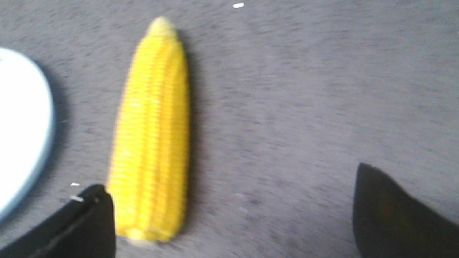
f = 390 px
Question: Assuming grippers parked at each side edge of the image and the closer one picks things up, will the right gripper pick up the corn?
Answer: no

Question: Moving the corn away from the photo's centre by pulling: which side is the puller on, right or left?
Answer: left

